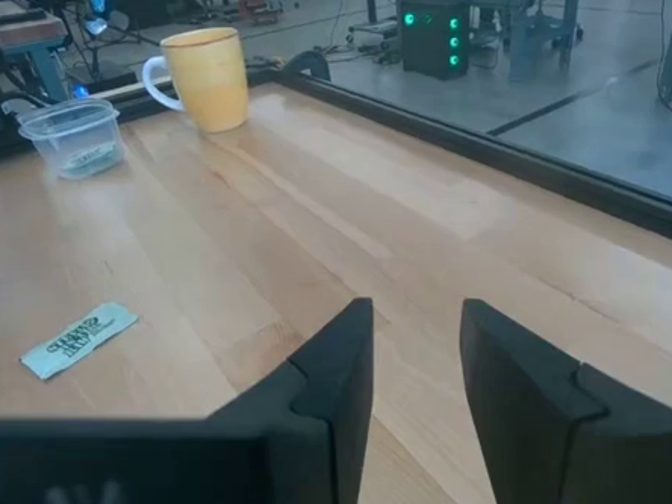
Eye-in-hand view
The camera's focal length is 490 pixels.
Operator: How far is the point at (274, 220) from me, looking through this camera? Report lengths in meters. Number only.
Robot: 0.415
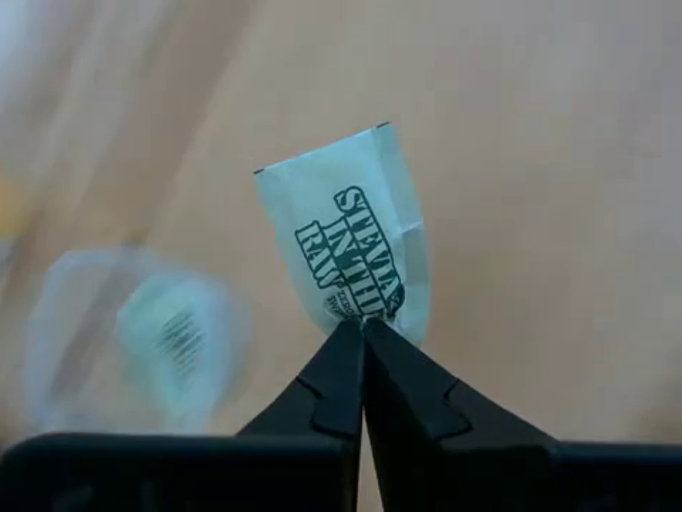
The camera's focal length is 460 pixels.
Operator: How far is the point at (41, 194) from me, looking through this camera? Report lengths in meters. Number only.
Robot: 0.252
